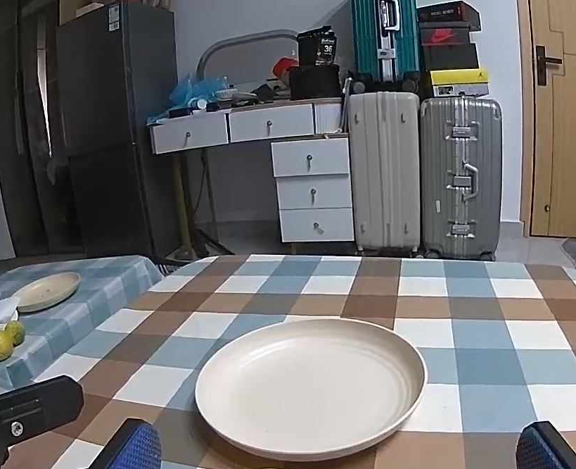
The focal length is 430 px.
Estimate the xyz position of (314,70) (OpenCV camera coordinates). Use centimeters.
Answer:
(11.6, -83.2, 207.8)

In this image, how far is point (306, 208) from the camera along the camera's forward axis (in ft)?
6.997

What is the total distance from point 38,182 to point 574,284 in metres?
3.128

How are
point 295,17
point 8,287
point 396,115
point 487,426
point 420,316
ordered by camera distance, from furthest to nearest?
1. point 295,17
2. point 396,115
3. point 8,287
4. point 420,316
5. point 487,426

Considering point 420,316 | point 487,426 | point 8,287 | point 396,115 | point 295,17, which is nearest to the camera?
point 487,426

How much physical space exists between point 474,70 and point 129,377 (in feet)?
6.770

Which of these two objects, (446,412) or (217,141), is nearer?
(446,412)

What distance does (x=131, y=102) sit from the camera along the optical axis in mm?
2271

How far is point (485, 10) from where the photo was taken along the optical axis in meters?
2.223

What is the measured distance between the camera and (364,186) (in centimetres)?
201.6

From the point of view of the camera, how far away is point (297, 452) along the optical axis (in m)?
0.270

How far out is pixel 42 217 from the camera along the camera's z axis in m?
2.771

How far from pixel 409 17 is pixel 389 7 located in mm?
114

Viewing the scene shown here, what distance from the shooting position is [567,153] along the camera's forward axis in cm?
228.7

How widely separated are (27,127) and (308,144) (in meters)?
2.101

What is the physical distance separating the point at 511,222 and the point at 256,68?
1.840 meters

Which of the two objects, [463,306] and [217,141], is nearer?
[463,306]

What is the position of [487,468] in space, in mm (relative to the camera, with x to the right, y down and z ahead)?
(142, 165, 252)

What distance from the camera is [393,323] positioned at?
19.19 inches

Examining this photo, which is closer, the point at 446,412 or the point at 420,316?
the point at 446,412

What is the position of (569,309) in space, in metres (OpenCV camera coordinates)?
(0.358, 0.085, 0.462)

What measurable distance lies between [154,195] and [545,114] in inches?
94.67

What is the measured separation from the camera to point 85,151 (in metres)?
2.433
